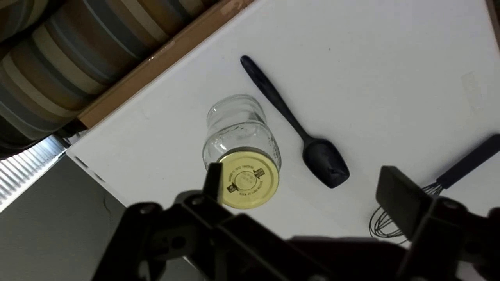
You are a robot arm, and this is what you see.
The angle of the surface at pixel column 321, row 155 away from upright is 64°.
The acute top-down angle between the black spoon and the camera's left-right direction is 45°.
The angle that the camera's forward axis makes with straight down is 26°.
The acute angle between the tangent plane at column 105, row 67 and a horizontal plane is 32°.
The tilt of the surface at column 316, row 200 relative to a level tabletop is 0°.
